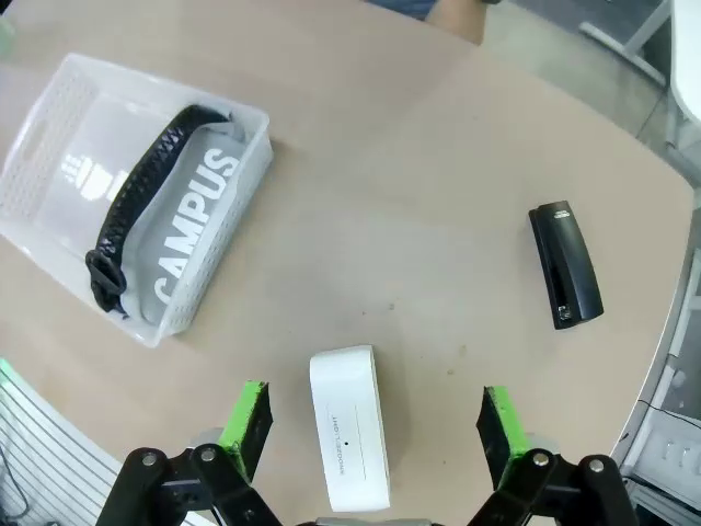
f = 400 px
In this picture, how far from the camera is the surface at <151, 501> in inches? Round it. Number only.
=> 3
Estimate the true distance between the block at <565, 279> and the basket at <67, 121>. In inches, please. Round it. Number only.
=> 22
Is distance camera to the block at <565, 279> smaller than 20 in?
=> Yes.
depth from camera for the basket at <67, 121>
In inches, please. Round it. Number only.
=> 15
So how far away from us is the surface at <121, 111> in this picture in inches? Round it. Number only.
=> 15
